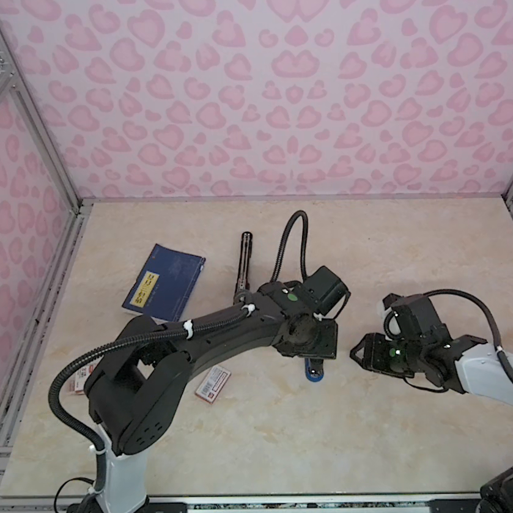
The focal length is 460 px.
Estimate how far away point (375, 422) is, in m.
0.860
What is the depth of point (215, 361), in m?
0.559
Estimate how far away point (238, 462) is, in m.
0.815
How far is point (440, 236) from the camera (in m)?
1.157
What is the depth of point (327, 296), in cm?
71.8
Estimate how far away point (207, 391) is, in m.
0.886
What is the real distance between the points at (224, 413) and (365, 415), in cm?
26.8
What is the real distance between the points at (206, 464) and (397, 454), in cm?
34.4
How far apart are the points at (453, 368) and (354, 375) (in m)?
0.299
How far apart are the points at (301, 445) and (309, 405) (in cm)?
7.7
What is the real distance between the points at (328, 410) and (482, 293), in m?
0.463
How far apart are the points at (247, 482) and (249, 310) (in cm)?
39.9
